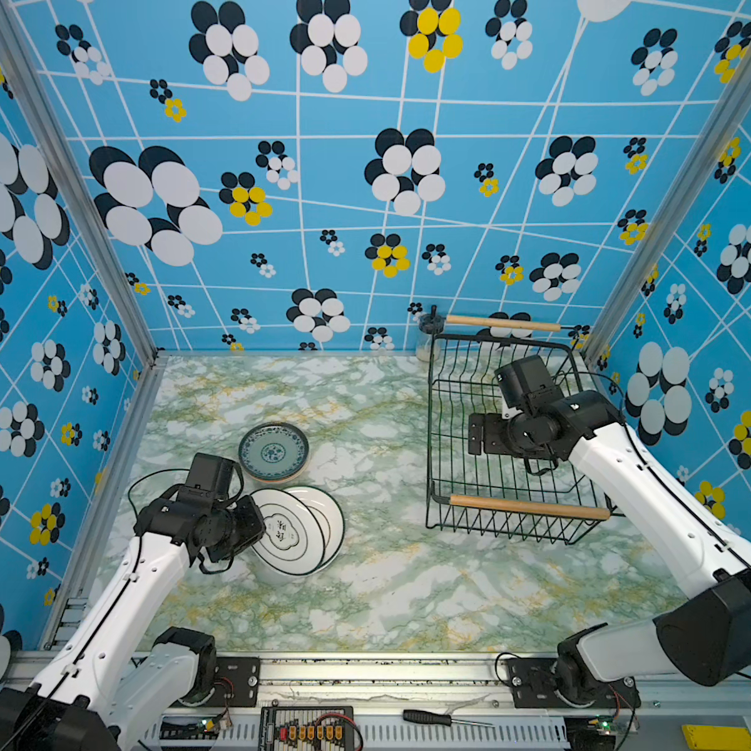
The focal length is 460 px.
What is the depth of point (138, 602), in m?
0.475
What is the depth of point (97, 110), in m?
0.813
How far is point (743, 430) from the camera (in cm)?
79.4
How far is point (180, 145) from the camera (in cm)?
86.6
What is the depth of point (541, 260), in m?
1.056
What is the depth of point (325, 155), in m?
0.884
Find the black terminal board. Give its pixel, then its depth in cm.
(296, 727), 69.8 cm
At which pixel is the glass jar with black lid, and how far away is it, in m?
(430, 325), 1.156 m
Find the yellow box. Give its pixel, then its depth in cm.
(698, 738), 69.6 cm
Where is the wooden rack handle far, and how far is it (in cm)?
(494, 322), 101.5 cm
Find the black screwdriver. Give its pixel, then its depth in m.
(435, 718), 0.714 m
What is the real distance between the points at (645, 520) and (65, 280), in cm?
102.8
